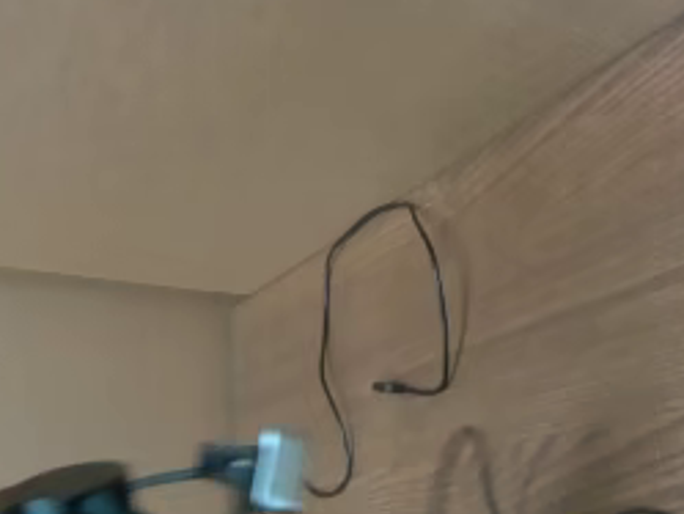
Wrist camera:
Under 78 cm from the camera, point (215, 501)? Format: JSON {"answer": false}
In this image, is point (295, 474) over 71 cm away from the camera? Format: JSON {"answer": false}
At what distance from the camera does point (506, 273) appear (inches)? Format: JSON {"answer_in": 29.1}
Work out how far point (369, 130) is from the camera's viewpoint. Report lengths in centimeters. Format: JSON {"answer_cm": 75.5}
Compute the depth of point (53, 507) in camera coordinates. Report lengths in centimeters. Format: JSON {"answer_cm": 38.0}
